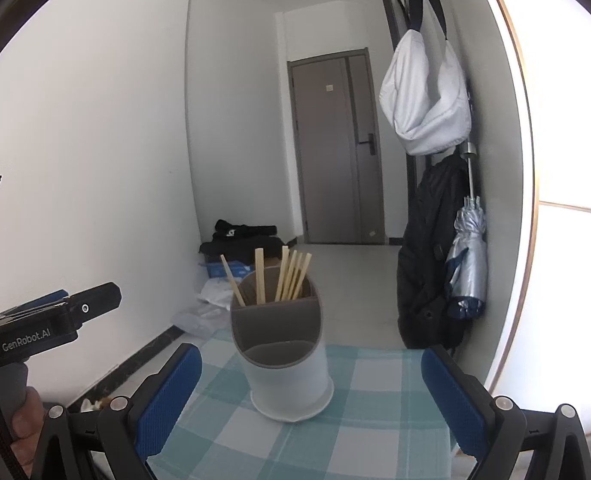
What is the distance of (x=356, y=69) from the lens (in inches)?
87.00

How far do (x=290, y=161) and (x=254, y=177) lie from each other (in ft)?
2.33

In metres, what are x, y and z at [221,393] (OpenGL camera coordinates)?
(-0.119, -0.232, -0.348)

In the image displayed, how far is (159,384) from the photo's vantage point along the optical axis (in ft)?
0.24

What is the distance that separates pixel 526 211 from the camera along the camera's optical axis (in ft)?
0.81

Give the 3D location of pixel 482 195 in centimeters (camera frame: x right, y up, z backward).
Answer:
(36.4, 9.9, -42.4)

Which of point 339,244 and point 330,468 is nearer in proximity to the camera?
point 330,468

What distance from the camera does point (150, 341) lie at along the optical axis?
110.5 cm

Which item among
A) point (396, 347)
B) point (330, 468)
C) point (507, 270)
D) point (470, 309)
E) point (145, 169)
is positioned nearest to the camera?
point (330, 468)

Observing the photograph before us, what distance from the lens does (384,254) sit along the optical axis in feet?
7.50

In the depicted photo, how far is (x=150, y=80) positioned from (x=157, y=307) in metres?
1.20

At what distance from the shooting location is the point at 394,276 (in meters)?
1.78

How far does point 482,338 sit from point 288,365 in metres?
0.39

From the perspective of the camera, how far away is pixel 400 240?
8.195 ft

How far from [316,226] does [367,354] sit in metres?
2.46

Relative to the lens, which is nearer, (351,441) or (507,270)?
(351,441)

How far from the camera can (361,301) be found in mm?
1484

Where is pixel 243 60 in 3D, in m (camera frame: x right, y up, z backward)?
(-0.463, 1.535, -1.850)

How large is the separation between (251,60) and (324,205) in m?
1.64

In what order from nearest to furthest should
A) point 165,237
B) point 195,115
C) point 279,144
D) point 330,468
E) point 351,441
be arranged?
point 330,468, point 351,441, point 165,237, point 195,115, point 279,144

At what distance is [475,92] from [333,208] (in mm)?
2345

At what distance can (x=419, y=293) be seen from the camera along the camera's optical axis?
0.51 metres

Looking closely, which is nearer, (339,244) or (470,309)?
(470,309)
